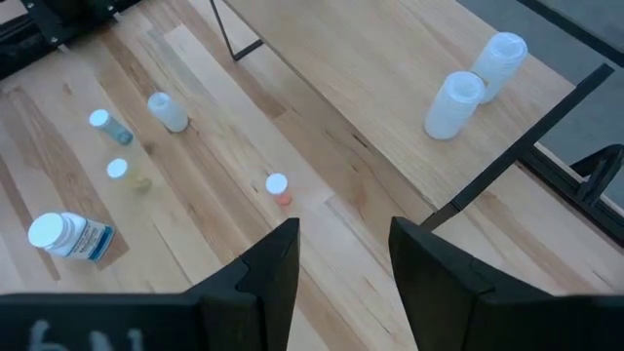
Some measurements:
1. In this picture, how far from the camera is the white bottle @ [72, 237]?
0.368 m
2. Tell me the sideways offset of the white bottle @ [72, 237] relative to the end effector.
0.295 m left
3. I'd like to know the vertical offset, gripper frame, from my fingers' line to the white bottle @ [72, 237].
0.140 m down
